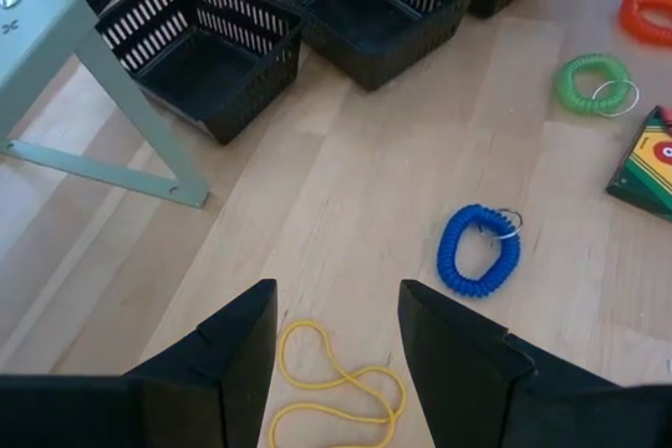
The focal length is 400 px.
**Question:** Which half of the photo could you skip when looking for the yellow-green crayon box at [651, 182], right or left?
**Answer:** left

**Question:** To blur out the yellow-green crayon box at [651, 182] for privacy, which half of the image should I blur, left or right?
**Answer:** right

